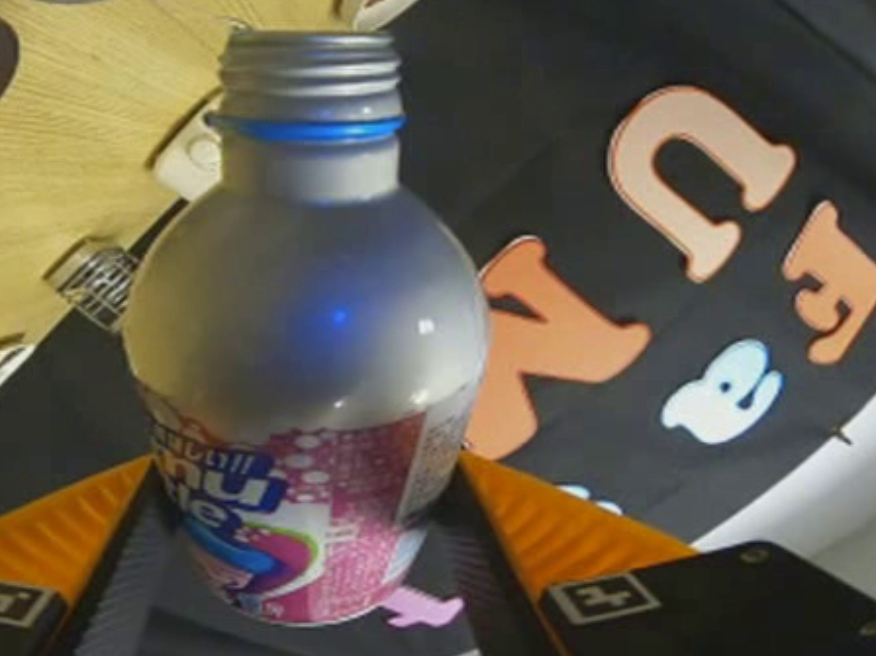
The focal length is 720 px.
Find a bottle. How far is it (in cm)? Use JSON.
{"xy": [310, 308], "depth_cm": 9.5}
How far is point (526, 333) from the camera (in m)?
0.75
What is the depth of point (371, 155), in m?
0.10
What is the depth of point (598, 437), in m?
0.74
